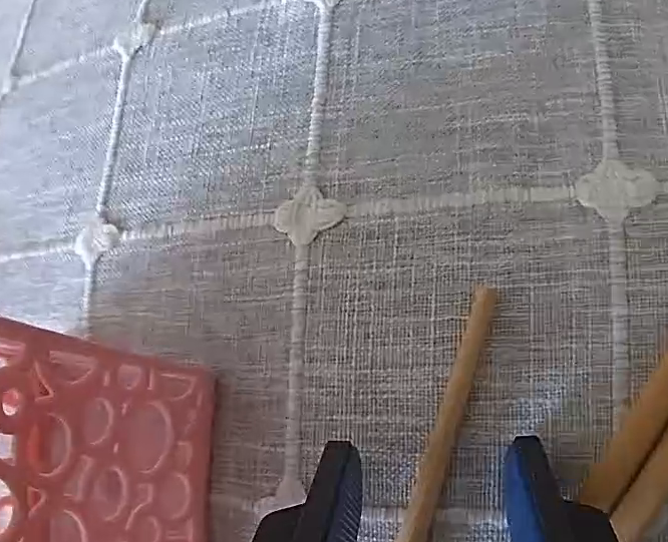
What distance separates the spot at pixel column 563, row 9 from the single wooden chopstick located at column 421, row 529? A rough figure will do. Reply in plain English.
It comes to 13 cm.
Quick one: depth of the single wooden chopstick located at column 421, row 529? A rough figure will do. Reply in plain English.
12 cm.
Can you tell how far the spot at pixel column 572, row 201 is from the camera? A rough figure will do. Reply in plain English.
It's roughly 12 cm from the lens.
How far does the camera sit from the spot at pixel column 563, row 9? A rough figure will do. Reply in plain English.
14 cm, roughly.
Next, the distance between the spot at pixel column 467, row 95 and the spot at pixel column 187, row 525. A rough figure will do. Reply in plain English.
It comes to 12 cm.
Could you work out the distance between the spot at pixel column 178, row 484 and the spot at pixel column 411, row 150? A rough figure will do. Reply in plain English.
Roughly 9 cm.
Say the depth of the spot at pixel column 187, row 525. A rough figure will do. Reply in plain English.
13 cm from the camera.
